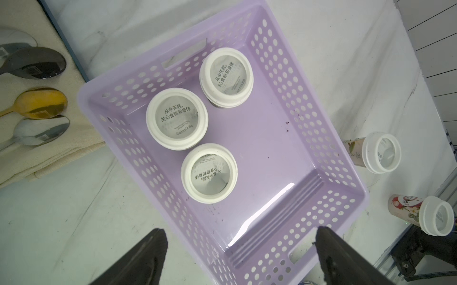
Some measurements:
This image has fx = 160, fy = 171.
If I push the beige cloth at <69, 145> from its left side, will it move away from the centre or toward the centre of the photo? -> toward the centre
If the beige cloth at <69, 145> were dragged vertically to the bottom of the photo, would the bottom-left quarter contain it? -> yes
